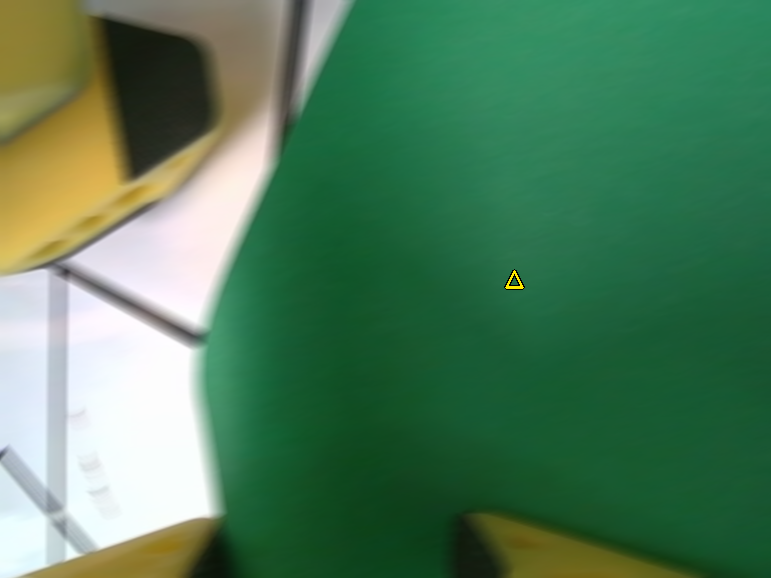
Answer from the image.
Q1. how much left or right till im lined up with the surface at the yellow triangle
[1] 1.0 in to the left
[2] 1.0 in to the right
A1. [2]

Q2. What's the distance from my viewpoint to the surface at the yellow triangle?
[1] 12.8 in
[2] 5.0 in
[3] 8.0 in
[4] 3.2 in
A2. [4]

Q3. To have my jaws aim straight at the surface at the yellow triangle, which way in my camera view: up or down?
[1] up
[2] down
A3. [1]

